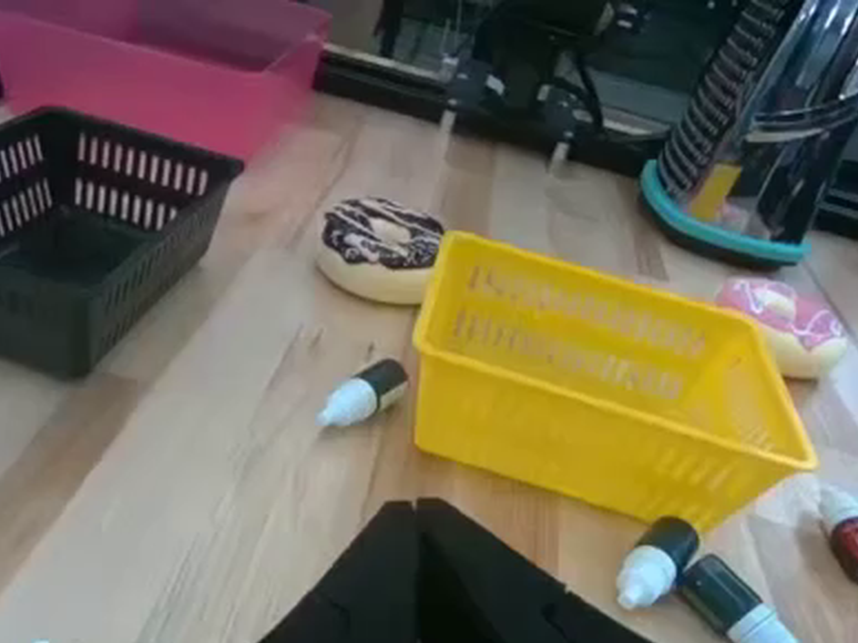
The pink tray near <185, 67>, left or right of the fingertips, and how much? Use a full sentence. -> The left/right displacement of the pink tray near <185, 67> relative to the tool tip is 118 mm to the left.
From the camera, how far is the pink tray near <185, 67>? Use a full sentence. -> The pink tray near <185, 67> has a depth from the camera of 446 mm.
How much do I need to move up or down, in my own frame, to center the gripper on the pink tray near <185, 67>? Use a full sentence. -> The vertical component of the pink tray near <185, 67>'s offset from the gripper axis, in the wrist image, is 102 mm up.
